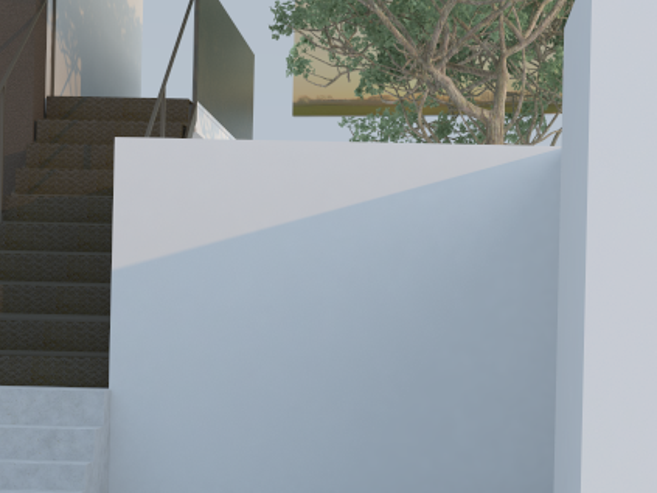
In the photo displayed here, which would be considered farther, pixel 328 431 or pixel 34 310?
pixel 34 310

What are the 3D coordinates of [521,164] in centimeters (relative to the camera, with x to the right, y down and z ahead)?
(115, -49, 819)

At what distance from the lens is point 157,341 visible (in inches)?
326

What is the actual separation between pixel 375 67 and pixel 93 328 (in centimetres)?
809

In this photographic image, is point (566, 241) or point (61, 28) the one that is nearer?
point (566, 241)

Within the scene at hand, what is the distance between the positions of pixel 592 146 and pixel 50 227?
239 inches

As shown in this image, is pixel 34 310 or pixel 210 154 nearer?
pixel 210 154

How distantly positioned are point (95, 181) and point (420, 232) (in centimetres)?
294

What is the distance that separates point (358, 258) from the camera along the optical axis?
27.0ft

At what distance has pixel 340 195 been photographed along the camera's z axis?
826cm

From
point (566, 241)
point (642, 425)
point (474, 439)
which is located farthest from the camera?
point (474, 439)

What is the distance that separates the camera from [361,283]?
821 cm

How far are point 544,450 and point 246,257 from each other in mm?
2123

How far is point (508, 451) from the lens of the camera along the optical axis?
318 inches

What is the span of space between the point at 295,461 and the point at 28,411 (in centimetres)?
160

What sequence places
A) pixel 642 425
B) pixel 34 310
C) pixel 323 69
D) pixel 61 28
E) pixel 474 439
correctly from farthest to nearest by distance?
pixel 323 69, pixel 61 28, pixel 34 310, pixel 474 439, pixel 642 425

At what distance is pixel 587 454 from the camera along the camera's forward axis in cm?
409

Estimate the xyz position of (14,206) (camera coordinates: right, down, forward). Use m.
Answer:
(-2.20, -0.28, 9.87)

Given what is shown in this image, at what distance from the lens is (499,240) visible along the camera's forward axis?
321 inches

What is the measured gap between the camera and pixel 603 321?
4.11 metres

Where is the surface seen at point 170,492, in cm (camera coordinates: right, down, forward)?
(-95, 147, 822)

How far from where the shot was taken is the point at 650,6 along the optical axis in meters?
4.17

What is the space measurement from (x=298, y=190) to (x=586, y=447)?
440 cm
